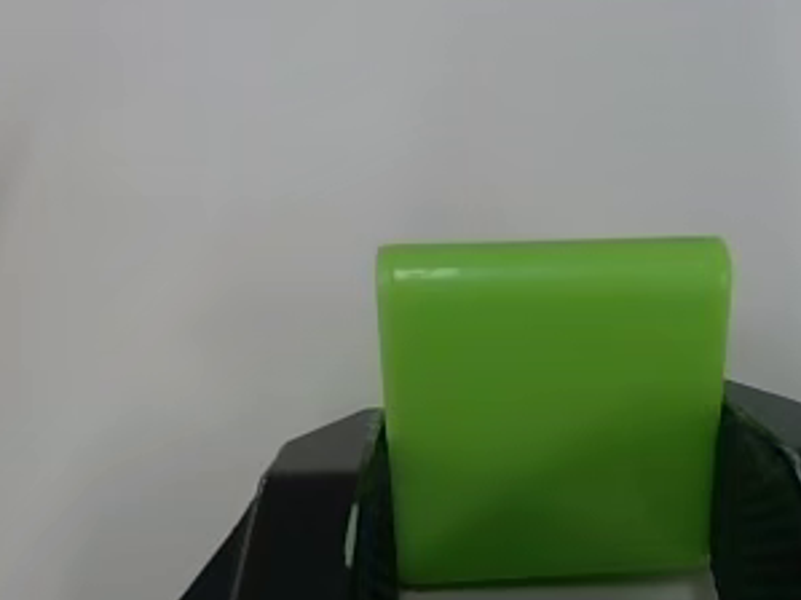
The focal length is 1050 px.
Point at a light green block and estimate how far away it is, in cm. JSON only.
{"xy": [555, 408], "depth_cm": 8.7}
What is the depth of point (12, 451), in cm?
10.2
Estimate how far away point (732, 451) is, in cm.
8.6
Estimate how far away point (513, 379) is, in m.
0.086
